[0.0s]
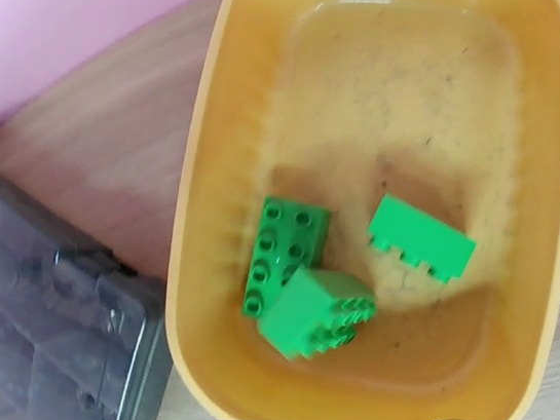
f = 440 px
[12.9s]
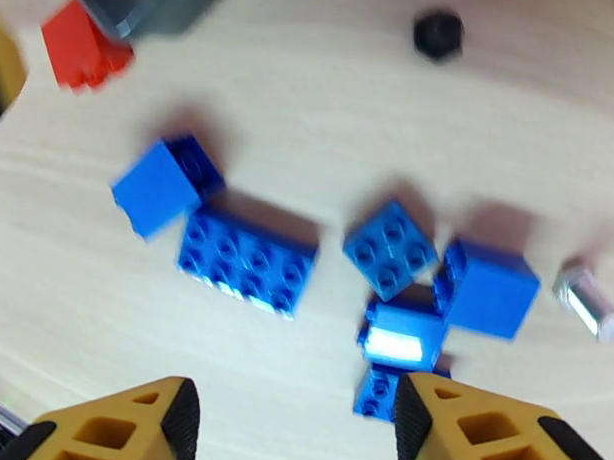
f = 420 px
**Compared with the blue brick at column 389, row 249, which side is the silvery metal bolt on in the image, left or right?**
right

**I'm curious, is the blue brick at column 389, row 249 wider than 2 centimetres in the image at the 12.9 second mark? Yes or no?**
yes

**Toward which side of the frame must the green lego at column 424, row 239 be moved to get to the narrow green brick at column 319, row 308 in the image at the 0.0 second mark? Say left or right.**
left

